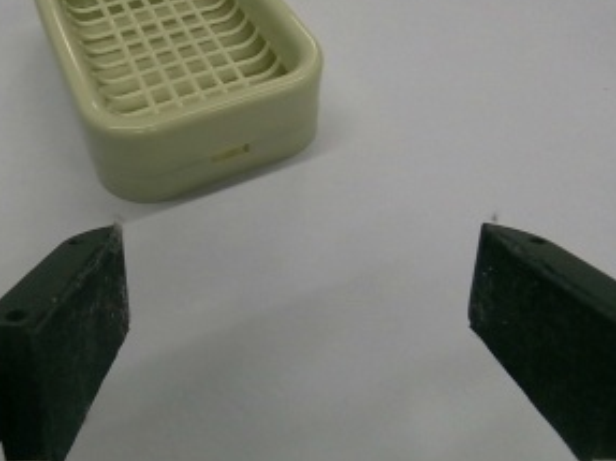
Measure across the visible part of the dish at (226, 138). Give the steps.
Actual size: about 8.2 cm
Edges: (71, 93), (292, 15)
Size in the image = sqrt((292 - 71)^2 + (93 - 15)^2) = 234 px
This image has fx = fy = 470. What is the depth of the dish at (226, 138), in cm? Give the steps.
Depth = focal length * actual size / size in the image = 470 * 8.2 / 234 = 16.5 cm
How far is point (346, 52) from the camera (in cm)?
21.0
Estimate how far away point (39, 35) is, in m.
0.21
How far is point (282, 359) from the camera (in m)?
0.14
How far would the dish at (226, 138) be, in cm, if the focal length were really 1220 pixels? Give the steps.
Depth = focal length * actual size / size in the image = 1220 * 8.2 / 234 = 42.8 cm
